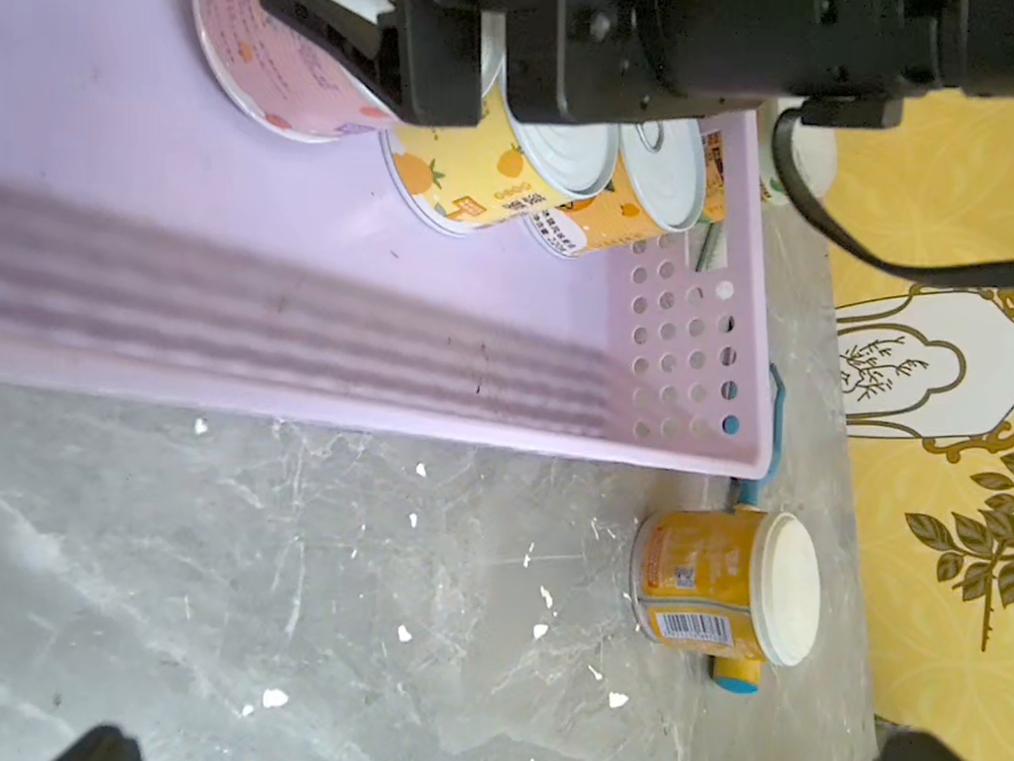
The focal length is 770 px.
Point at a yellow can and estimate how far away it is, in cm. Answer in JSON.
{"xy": [724, 571], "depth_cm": 36.5}
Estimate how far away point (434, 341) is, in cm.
31.1
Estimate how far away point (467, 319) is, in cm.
32.7
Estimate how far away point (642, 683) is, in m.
0.395
